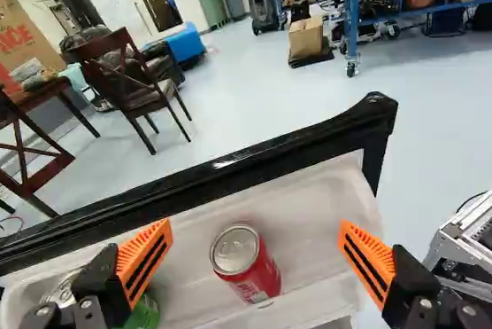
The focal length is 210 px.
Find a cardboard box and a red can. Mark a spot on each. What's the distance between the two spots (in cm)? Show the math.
Cardboard box: pixel (305, 31), depth: about 250.9 cm
Red can: pixel (241, 259), depth: about 20.1 cm
Gap across the image: about 190.7 cm
Depth gap = 250.9 - 20.1 = 230.8 cm
Distance = sqrt(gap across the image^2 + depth gap^2) = sqrt(190.7^2 + 230.8^2) = 299.4 cm
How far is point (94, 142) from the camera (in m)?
2.534
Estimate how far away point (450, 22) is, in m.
2.100
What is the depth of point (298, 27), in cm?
262.0
